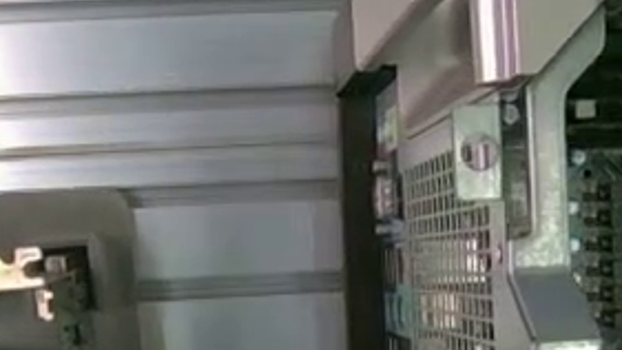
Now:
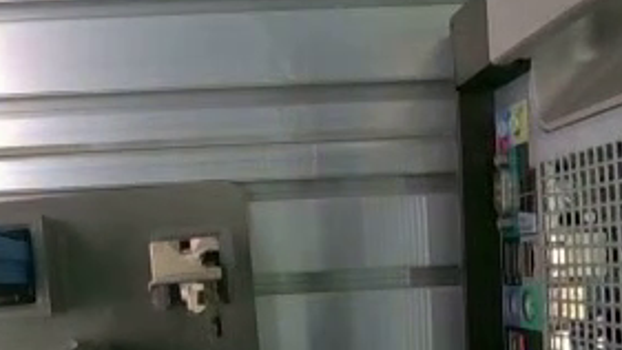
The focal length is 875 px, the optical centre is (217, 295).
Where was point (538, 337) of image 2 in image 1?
[408, 344]
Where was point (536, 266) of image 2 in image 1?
[405, 273]
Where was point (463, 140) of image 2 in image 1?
[343, 146]
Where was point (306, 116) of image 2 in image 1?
[191, 122]
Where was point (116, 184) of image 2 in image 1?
[0, 191]
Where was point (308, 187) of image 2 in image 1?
[193, 193]
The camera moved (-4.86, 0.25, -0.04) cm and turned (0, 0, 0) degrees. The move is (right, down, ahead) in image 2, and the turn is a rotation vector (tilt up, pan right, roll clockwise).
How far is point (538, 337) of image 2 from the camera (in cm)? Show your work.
Match in image 1: (408, 344)
Lens distortion: small
Without the rotation = (408, 344) rotated by (0, 0, 0) degrees = (408, 344)
Parallax in x = 408 − 538 = -130 px
Pixels from centre = 408 − 217 = 191 px
Depth = (focal length × move right − pixels from centre × move ahead) ÷ parallax = (875 × (-4.86) − 191 × (-0.04)) ÷ (-130) = (-4252.5 − (-7.64)) ÷ (-130) = -4244.86 ÷ (-130) = 32.7 cm
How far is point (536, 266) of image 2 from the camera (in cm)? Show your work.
Match in image 1: (405, 273)
Lens distortion: small
Without the rotation = (405, 273) rotated by (0, 0, 0) degrees = (405, 273)
Parallax in x = 405 − 536 = -131 px
Pixels from centre = 405 − 217 = 188 px
Depth = (focal length × move right − pixels from centre × move ahead) ÷ parallax = (875 × (-4.86) − 188 × (-0.04)) ÷ (-131) = (-4252.5 − (-7.52)) ÷ (-131) = -4244.98 ÷ (-131) = 32.4 cm
